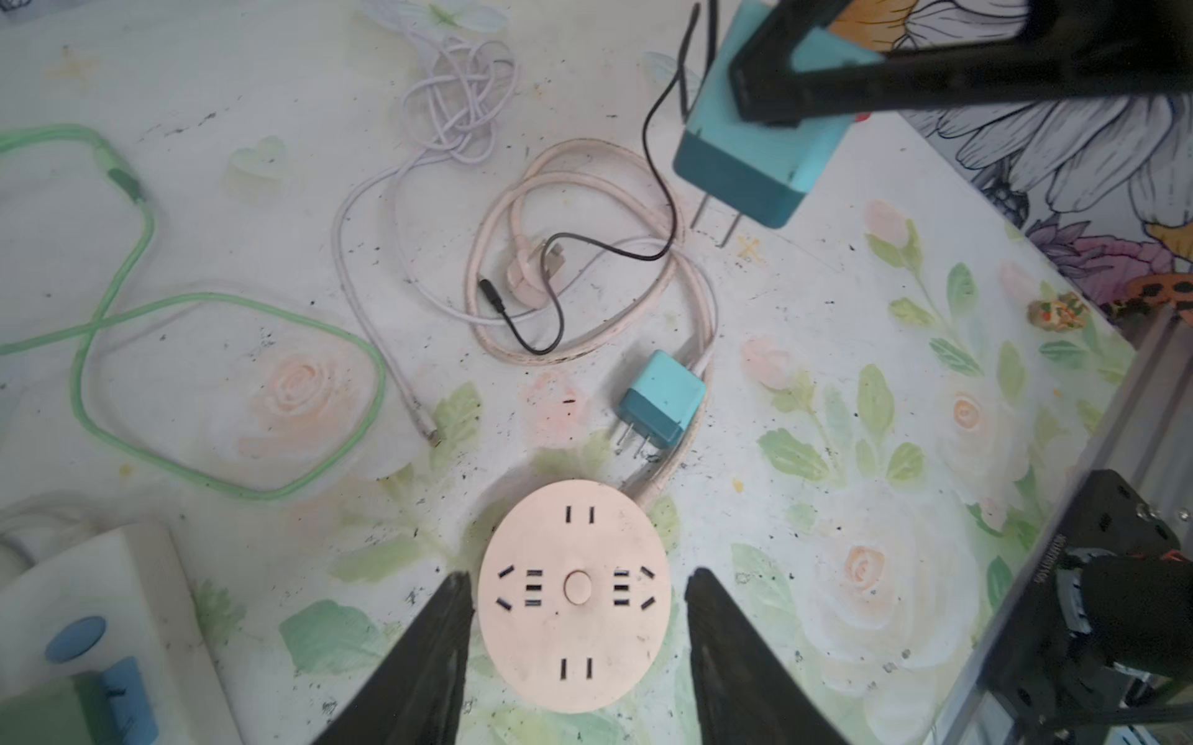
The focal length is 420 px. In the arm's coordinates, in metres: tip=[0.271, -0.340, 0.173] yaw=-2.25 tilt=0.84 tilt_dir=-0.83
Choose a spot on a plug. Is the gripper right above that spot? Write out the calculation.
Plug: pixel (660, 401)
Going straight down, the gripper lands at: (536, 561)
Error right in the image ≈ 0.073 m
Error up in the image ≈ 0.082 m
Image right, in the arm's axes = (cos(yaw), sin(yaw)) = (cos(-2.25), sin(-2.25)) = (-0.628, -0.778)
Image up, in the arm's axes = (-sin(yaw), cos(yaw)) = (0.778, -0.628)
Move = error right × image right + error up × image up = 0.073 × (-0.628, -0.778) + 0.082 × (0.778, -0.628) = (0.018, -0.108) m
Goal = tip + move = (0.271, -0.340) + (0.018, -0.108) = (0.289, -0.448) m
Distance to move = √(0.018² + (-0.108)²) = 0.109 m
Lined up (within 0.02 m)? 0.109 ≥ 0.02, so no
